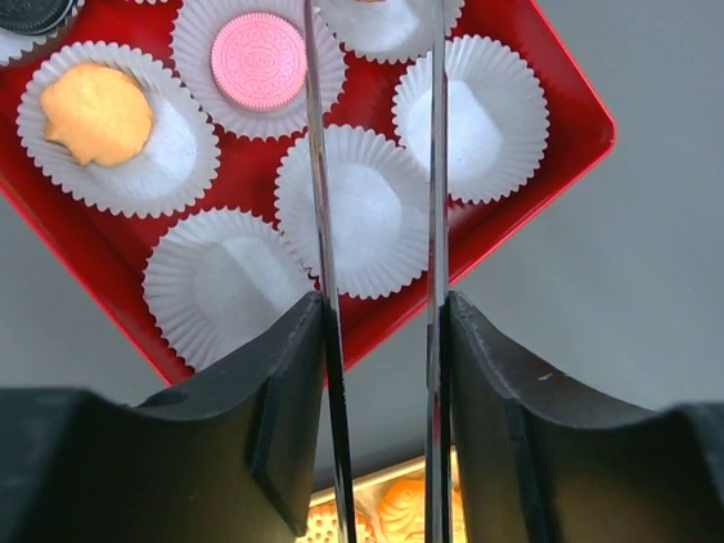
If a robot mixed up left and right and fetched what it thought was the left one of the round orange cookie near (322, 519) and the round tan cookie near (97, 110) in this image, which would it bring, the round tan cookie near (97, 110) or the round orange cookie near (322, 519)?
[a] the round orange cookie
[b] the round tan cookie
a
To drag the red box near (102, 246) toward the middle of the image, which side of it do you hold, left or right?
[a] left
[b] right
b
Would moving the gripper leftward in the image take it from the round tan cookie near (97, 110) toward the round orange cookie near (322, 519)?
[a] no
[b] yes
a
With scissors working down from the picture's top, which of the pink cookie near (260, 52) or the round orange cookie near (322, 519) do they reach first?
[a] the round orange cookie
[b] the pink cookie
b
